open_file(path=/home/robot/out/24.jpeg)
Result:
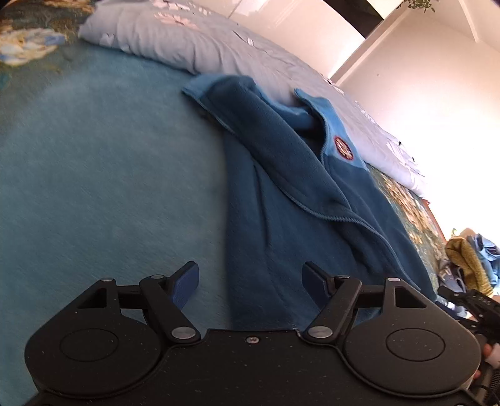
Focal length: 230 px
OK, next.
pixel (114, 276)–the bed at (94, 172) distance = 0.09 meters.
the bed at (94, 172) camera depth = 0.16 meters.
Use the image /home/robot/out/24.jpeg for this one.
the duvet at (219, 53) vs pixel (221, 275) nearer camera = Pixel (221, 275).
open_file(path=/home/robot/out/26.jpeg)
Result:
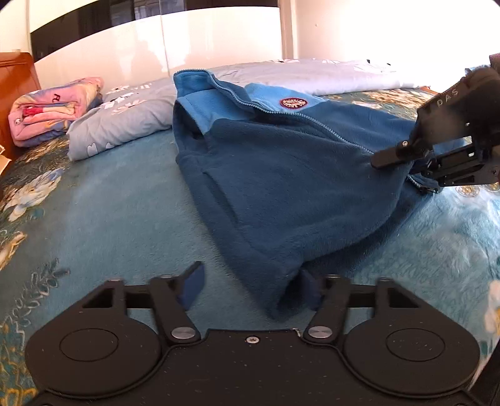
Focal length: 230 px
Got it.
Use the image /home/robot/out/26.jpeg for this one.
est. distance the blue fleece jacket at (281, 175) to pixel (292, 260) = 0.12 meters.
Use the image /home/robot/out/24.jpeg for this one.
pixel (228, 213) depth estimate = 0.21 meters.
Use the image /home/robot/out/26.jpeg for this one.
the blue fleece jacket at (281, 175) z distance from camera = 0.24 meters.
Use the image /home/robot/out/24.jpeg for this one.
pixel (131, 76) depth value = 0.26 meters.
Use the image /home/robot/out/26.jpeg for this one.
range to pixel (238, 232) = 0.18 meters.
